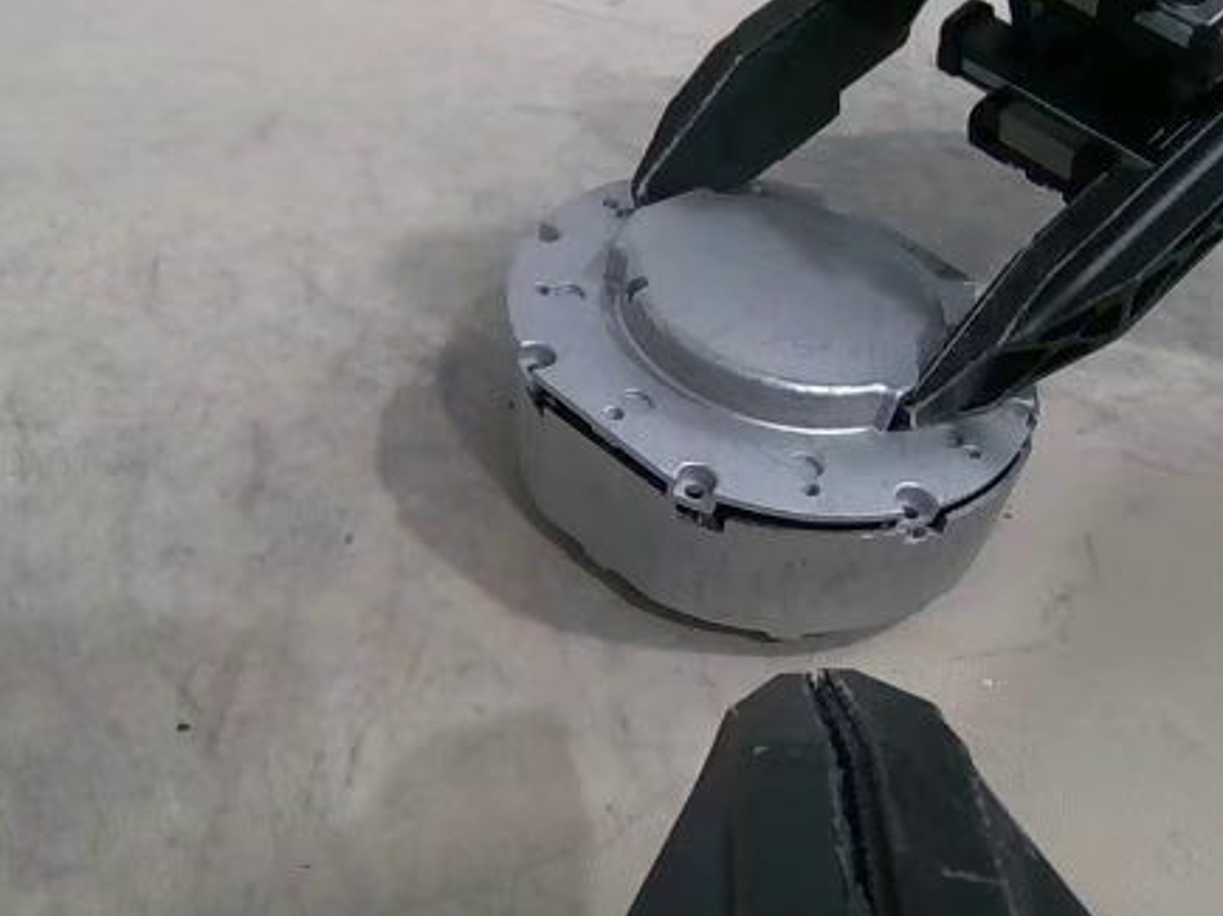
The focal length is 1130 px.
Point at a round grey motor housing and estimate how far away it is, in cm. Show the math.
Pixel: (725, 345)
Edge pixels: (517, 412), (1035, 412)
Size in the image = 1035 − 517 = 518 px
Physical size ≈ 8.7 cm
Depth = focal length × physical size ÷ size in the image = 1130 × 8.7 ÷ 518 = 19.0 cm
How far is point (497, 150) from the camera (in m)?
0.283
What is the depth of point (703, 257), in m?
0.195
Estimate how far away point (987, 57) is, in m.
0.211
